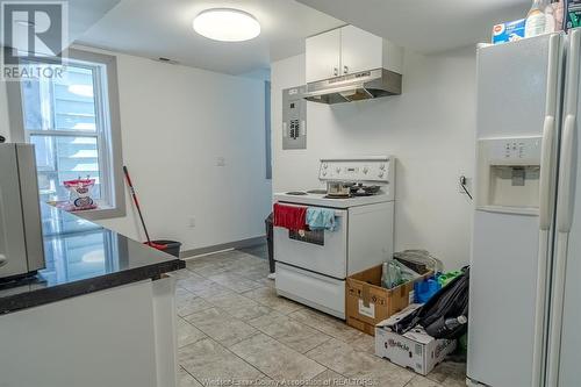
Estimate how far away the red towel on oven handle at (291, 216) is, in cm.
272.1
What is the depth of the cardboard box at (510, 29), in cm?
168.1
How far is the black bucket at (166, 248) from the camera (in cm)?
372.9
